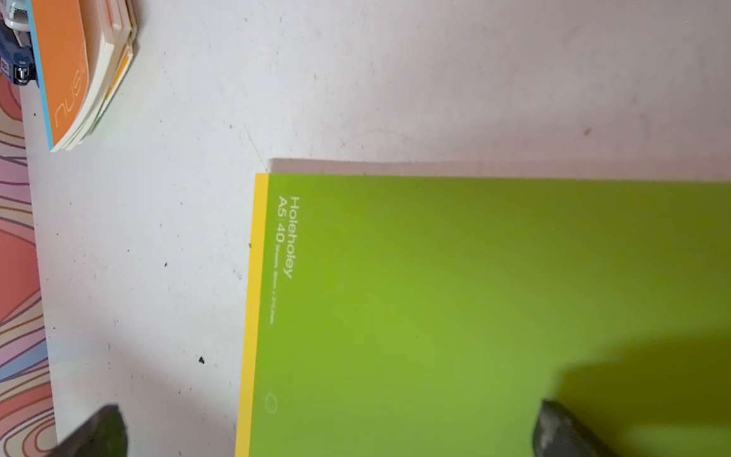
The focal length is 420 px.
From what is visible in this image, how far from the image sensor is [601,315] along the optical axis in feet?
0.34

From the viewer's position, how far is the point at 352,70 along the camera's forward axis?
13.8 centimetres

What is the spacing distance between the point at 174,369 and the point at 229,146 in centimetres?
15.9

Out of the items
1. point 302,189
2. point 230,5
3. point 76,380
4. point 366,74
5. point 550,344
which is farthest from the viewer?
point 76,380

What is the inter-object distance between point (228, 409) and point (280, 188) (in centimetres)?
13.2

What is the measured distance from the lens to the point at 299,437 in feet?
0.54

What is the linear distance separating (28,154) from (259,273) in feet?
1.95

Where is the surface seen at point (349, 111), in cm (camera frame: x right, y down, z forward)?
(-0.6, -3.8, 14.1)

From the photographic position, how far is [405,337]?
13.4cm

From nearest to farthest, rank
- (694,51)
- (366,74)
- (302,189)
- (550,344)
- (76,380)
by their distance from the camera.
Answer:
(694,51) < (550,344) < (366,74) < (302,189) < (76,380)

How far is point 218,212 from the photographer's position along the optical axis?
21.0 centimetres

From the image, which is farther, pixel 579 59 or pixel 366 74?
pixel 366 74

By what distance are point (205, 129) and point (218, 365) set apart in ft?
0.39

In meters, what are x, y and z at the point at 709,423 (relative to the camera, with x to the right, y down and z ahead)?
(0.068, 0.035, 0.093)

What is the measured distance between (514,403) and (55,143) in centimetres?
36.6

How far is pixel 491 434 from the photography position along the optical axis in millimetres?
122

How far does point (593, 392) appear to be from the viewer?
0.349 ft

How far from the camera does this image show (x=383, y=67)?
12.9cm

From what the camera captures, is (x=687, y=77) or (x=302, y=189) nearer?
(x=687, y=77)

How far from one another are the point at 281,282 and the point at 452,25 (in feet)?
0.35

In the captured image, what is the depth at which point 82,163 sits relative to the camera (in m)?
0.38

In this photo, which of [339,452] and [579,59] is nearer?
[579,59]

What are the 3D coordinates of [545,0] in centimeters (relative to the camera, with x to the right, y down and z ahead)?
(4.1, -5.0, 9.7)
